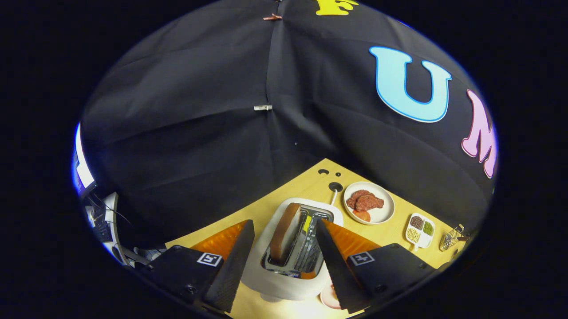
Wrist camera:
More than 25 cm between the camera and the pale wooden table located at (306, 181)?

yes

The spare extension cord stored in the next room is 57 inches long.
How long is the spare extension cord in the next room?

The spare extension cord is 57 inches long.

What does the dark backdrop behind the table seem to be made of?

Black fabric

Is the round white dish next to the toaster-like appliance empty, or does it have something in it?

It has reddish-brown food in it

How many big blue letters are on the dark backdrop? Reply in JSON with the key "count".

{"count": 1}

How much distance separates the camera from point (373, 184)?

49.6 cm

